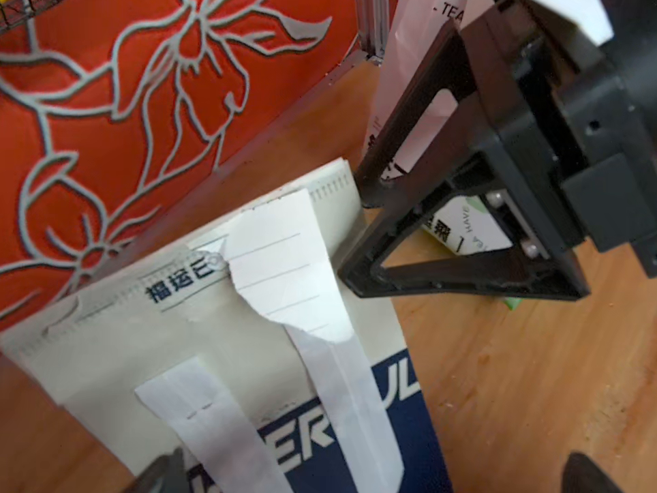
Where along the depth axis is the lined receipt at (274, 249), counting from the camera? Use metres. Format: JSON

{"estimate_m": 0.149}

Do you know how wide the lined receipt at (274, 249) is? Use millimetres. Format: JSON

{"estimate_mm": 31}

